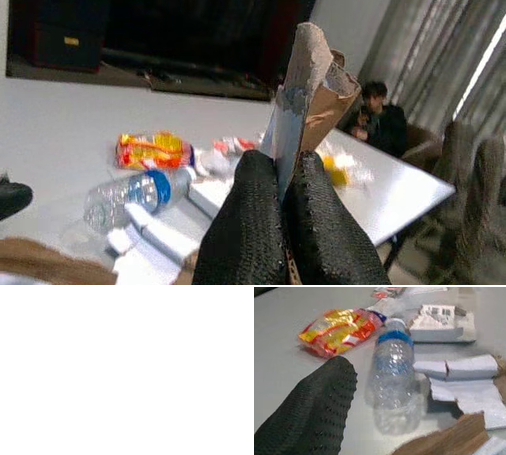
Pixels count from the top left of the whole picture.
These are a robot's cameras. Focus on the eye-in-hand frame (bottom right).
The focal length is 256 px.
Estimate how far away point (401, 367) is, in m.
0.263
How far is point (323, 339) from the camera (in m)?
0.366
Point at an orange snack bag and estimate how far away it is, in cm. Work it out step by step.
Position in the image: (339, 330)
Edges: (308, 350), (369, 310)
Apparent span = √((369 - 308)² + (350 - 310)²) = 73 px
True span ≈ 11.5 cm
Distance = focal length × true span / apparent span = 256 × 11.5 / 73 = 40.3 cm
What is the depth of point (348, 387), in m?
0.092
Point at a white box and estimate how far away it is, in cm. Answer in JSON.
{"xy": [440, 321], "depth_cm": 37.4}
